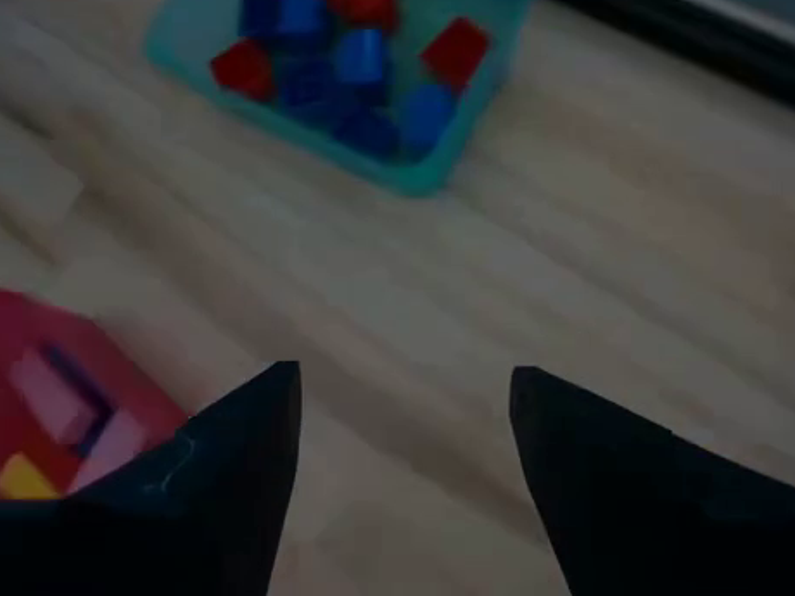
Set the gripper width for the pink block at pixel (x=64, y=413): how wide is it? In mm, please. 26 mm
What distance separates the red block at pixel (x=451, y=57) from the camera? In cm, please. 31.0 cm
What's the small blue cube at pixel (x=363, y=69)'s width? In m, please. 0.030 m
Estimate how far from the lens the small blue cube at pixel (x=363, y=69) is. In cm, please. 31.1 cm
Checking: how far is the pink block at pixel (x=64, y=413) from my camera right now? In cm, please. 31.8 cm
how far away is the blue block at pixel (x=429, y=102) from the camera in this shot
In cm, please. 30.0 cm
